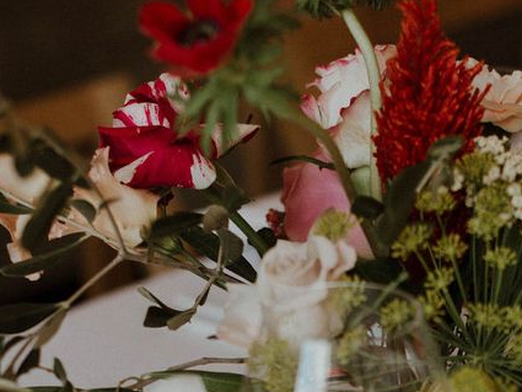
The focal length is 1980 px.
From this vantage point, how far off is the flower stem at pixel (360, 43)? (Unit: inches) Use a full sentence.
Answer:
Along the camera's viewing axis, the flower stem at pixel (360, 43) is 39.3 inches out.
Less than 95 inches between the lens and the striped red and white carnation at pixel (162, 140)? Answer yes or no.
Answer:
yes
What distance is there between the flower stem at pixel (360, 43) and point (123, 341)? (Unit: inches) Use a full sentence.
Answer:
Going straight from the flower stem at pixel (360, 43) to point (123, 341) covers 18.9 inches.
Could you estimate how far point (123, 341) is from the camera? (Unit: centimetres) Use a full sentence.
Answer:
Point (123, 341) is at a depth of 140.6 centimetres.
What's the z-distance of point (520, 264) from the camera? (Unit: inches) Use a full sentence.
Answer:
Point (520, 264) appears at a camera distance of 39.3 inches.
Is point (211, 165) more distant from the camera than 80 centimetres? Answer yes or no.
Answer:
yes
